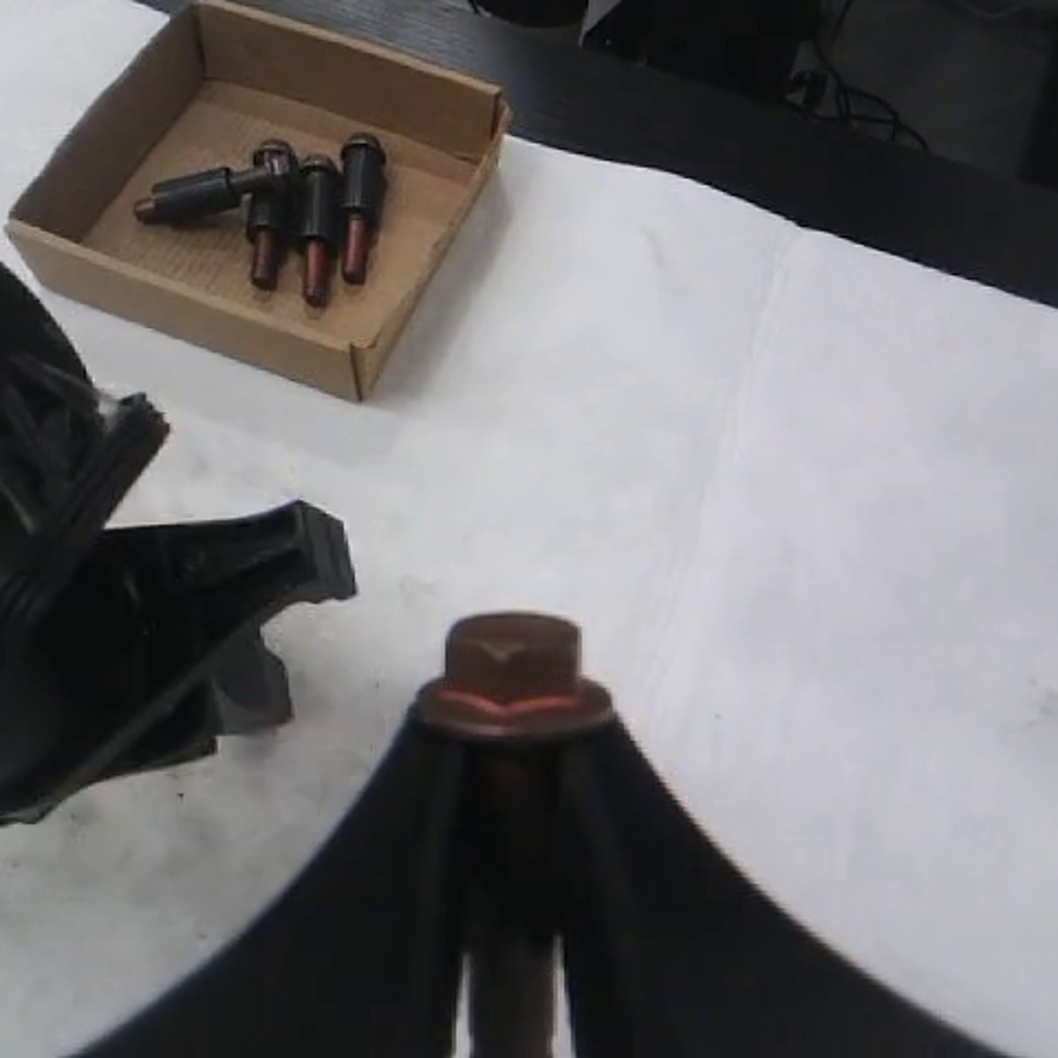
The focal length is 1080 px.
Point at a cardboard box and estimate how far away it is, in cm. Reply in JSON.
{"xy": [192, 314], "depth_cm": 43.2}
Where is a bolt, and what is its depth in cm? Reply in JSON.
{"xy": [514, 662], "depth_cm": 11.1}
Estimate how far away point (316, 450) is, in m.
0.435
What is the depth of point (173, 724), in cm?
26.1
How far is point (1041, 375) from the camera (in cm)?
47.4
